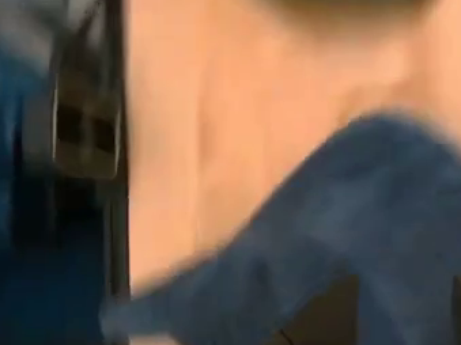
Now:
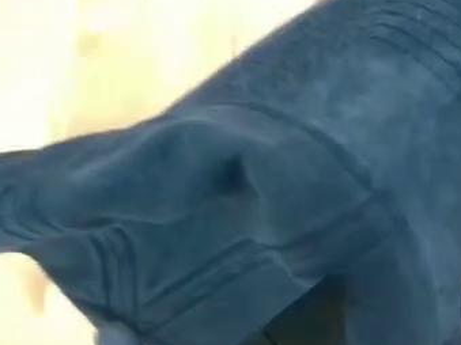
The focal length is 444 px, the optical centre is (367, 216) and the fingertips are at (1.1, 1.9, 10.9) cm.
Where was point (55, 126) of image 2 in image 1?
[193, 226]
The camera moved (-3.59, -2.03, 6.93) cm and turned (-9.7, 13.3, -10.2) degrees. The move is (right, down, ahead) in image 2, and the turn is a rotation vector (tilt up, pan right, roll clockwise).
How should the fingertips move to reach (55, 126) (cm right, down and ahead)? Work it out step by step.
In image 1: (193, 226)
Lens distortion: too large to triangulate
Estimated depth: about 17.5 cm
Right of the camera: about -12.5 cm
Down from the camera: about -3.6 cm
From the fingertips = (right, down, depth) - fingertips = (-12.5, -3.6, 17.5) - (1.1, 1.9, 10.9) = (-13.6, -5.5, 6.6) cm
Between the fingers? no
